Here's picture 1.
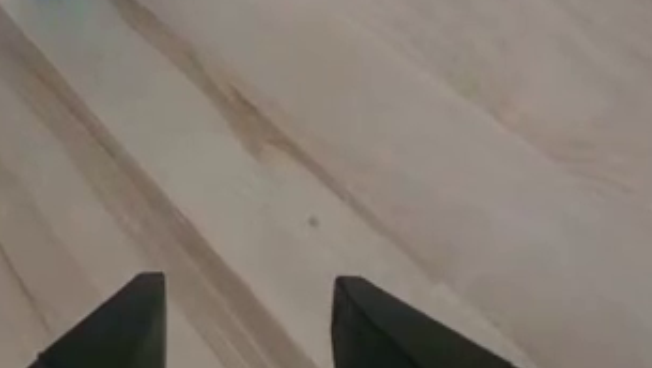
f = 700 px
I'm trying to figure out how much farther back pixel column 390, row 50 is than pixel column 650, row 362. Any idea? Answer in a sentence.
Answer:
The range offset of pixel column 390, row 50 beyond pixel column 650, row 362 is 1.7 inches.
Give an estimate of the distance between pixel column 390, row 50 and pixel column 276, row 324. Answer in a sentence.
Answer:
Pixel column 390, row 50 and pixel column 276, row 324 are 3.9 inches apart.
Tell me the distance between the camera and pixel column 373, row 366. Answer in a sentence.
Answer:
As far as I can tell, pixel column 373, row 366 is 3.5 inches from the camera.
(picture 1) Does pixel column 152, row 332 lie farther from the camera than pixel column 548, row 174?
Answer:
No
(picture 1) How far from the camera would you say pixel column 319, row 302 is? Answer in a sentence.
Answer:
As far as I can tell, pixel column 319, row 302 is 9.0 inches from the camera.
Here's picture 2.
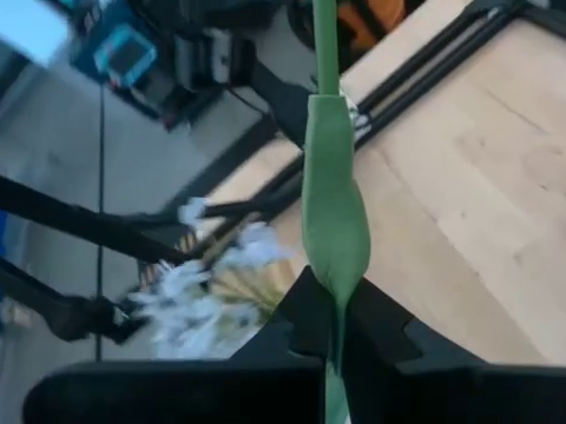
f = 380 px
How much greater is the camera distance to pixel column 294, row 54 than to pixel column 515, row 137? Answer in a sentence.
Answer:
With pixel column 515, row 137 set to zero depth, pixel column 294, row 54 sits at 80.4 inches.
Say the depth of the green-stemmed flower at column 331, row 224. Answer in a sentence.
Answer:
The camera is separated from the green-stemmed flower at column 331, row 224 by 3.3 inches.
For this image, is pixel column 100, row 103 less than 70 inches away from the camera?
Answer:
No
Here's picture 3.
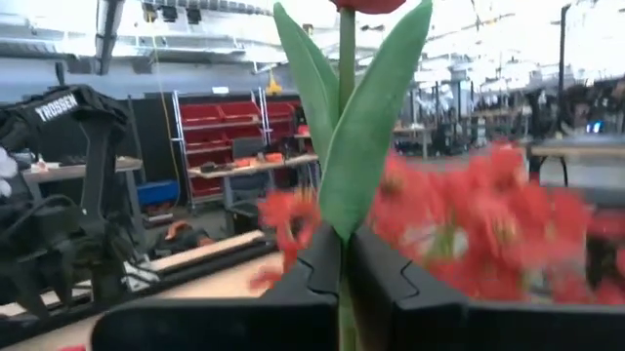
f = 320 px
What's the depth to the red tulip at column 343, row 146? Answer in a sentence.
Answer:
From where the picture was taken, the red tulip at column 343, row 146 is about 4.1 inches away.
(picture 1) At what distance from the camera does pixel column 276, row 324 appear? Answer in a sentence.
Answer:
Seen from the camera, pixel column 276, row 324 lies at a depth of 9.1 inches.
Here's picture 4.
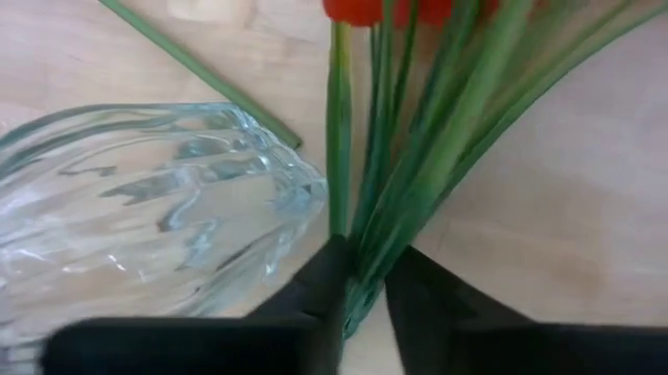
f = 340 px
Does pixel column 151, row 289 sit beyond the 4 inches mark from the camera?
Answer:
Yes
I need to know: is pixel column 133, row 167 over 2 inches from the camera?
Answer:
Yes
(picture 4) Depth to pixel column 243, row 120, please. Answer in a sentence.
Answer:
The distance between the lens and pixel column 243, row 120 is 4.1 inches.
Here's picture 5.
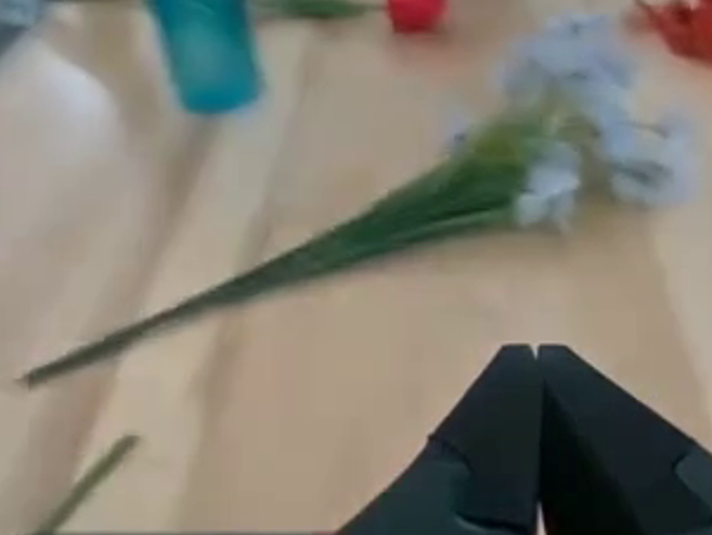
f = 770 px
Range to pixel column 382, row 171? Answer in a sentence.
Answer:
Looking through the camera, pixel column 382, row 171 is about 16.2 inches away.
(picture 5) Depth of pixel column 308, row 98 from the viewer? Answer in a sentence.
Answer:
The distance from the camera to pixel column 308, row 98 is 18.9 inches.
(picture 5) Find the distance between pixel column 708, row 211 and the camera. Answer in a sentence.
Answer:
Relative to the camera, pixel column 708, row 211 sits at a depth of 14.0 inches.
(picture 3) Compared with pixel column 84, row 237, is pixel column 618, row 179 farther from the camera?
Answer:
Yes
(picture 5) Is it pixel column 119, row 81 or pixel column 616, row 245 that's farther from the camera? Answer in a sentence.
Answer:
Comparing pixel column 119, row 81 with pixel column 616, row 245, the object at greater depth is pixel column 119, row 81.
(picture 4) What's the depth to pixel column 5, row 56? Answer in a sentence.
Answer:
Pixel column 5, row 56 has a depth from the camera of 4.2 inches.
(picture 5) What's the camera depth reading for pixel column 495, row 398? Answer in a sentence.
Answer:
The distance from the camera to pixel column 495, row 398 is 3.3 inches.
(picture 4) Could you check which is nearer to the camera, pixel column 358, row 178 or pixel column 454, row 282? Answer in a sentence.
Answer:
Checking pixel column 358, row 178 against pixel column 454, row 282, the one with less depth is pixel column 454, row 282.
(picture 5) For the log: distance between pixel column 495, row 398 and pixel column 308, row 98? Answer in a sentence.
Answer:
Taking depth into account, pixel column 495, row 398 and pixel column 308, row 98 are 16.3 inches apart.
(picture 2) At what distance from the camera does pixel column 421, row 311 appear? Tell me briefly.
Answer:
Pixel column 421, row 311 sits 19.5 inches from the camera.
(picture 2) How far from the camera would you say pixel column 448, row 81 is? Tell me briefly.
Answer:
The depth at pixel column 448, row 81 is 24.5 inches.
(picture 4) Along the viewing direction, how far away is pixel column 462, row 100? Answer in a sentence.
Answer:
Measured from the camera, pixel column 462, row 100 is 3.7 inches away.
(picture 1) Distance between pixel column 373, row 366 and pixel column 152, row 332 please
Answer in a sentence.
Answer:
The distance separating pixel column 373, row 366 and pixel column 152, row 332 is roughly 1.1 inches.
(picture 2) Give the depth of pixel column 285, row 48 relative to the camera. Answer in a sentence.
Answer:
Pixel column 285, row 48 appears at a camera distance of 104.5 inches.
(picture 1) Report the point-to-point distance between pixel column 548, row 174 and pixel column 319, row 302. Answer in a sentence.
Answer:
A straight line from pixel column 548, row 174 to pixel column 319, row 302 would be 3.1 inches long.
